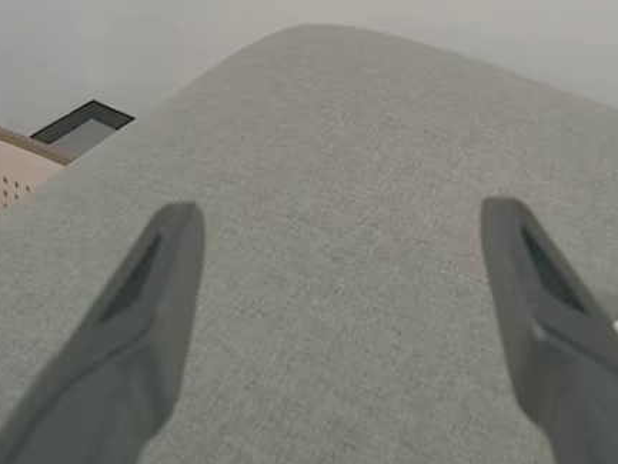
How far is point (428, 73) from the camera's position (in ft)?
1.575

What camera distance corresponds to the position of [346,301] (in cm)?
30.8

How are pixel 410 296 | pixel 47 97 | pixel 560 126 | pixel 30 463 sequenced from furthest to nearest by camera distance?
pixel 47 97
pixel 560 126
pixel 410 296
pixel 30 463

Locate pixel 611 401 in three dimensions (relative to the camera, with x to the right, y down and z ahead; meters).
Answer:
(0.029, 0.016, 0.070)

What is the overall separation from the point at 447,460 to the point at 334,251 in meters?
0.104

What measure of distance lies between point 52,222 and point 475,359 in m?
0.200

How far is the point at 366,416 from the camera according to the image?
274 mm

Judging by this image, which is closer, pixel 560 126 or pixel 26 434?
pixel 26 434

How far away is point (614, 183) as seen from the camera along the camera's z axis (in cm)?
39.3

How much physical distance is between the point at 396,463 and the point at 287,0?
0.564 meters

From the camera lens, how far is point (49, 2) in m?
0.813

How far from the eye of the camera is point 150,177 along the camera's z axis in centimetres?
36.4

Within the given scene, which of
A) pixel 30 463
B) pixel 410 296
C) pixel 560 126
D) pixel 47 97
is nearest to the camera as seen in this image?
pixel 30 463

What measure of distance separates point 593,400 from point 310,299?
239mm

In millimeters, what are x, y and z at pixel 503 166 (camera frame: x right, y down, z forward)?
(110, -37, 393)

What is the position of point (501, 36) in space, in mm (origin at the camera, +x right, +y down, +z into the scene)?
(185, -186, 644)

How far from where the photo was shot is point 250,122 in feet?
1.347

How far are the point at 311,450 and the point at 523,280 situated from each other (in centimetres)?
19.4

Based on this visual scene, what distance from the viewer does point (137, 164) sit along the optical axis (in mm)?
372

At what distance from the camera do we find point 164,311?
0.288 ft

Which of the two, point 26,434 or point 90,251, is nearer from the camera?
point 26,434

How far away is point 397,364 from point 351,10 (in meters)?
0.491

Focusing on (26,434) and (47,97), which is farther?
(47,97)
